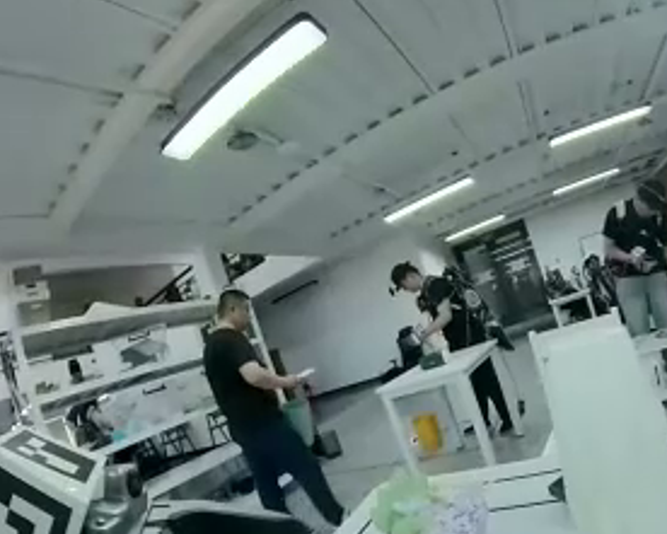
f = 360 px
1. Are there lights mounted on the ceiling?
Yes, several long lights are mounted on the ceiling.
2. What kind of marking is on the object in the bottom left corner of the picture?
It has a black and white pattern of blocky shapes.
3. Along the optical axis, what's the offset from the spot at pixel 612,426 to the spot at pixel 380,83 in meters? Roughly is fine. Use a full sentence.
The difference in camera distance, the spot at pixel 380,83 minus the spot at pixel 612,426, is 2.7 m.
4. Say which is nearer to the lens: the point located at 436,513 or the point located at 612,445. Use a full sentence.
For the point located at 436,513 versus the point located at 612,445, closer to the camera is the point located at 612,445.
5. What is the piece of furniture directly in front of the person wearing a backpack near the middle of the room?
A white table
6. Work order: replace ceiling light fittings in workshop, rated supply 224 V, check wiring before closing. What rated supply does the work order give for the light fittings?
224 V
